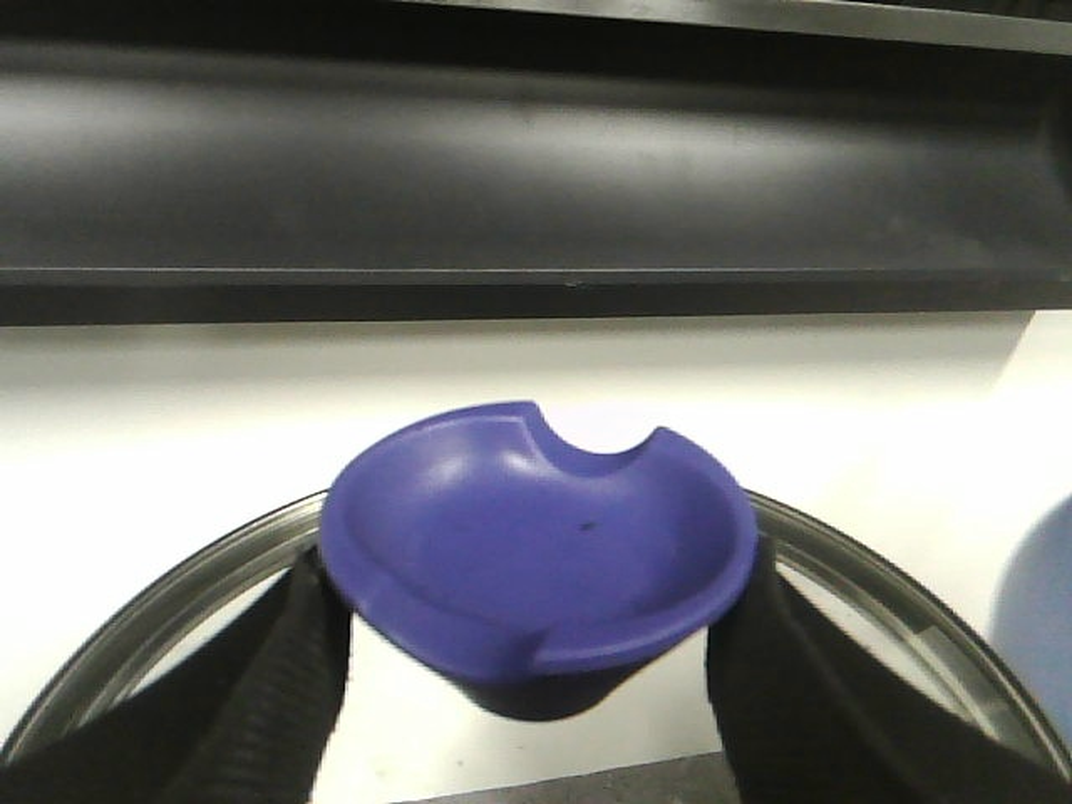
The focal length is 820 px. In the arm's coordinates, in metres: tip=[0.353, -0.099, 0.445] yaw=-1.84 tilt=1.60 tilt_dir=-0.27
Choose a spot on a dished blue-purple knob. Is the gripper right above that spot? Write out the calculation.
Dished blue-purple knob: pixel (536, 561)
Going straight down, the gripper lands at: (534, 603)
Offset right in the image ≈ 0.001 m
Offset up in the image ≈ 0.005 m
Image right, in the arm's axes = (cos(yaw), sin(yaw)) = (cos(-1.84), sin(-1.84)) = (-0.266, -0.964)
Image up, in the arm's axes = (-sin(yaw), cos(yaw)) = (0.964, -0.266)
Move = offset right × image right + offset up × image up = 0.001 × (-0.266, -0.964) + 0.005 × (0.964, -0.266) = (0.005, -0.002) m
New position = tip + move = (0.353, -0.099) + (0.005, -0.002) = (0.358, -0.101) m
Distance to move = √(0.005² + (-0.002)²) = 0.005 m
Lined up (within 0.02 m)? 0.005 < 0.02, so yes
